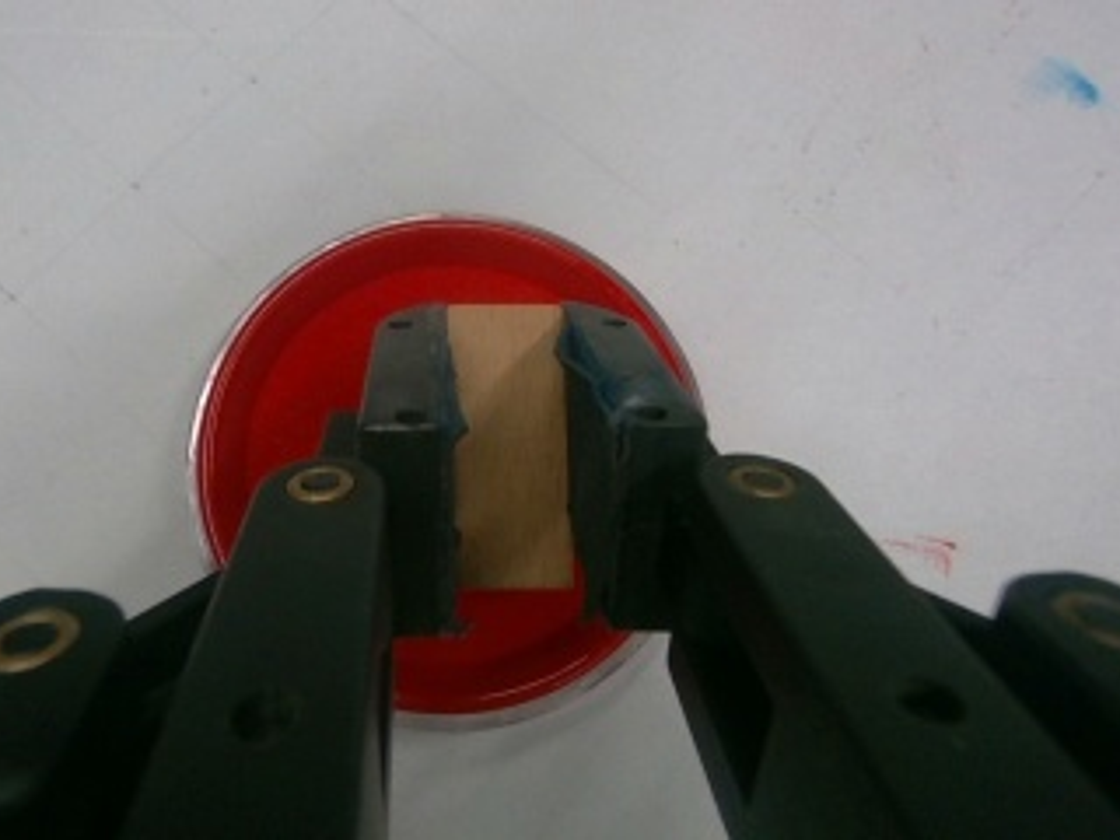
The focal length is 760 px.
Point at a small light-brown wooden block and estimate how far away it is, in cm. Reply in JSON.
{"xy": [509, 376], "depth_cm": 10.1}
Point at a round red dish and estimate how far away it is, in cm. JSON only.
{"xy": [530, 652], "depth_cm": 11.1}
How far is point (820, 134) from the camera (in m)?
0.143
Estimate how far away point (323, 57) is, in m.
0.146
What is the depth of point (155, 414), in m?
0.131
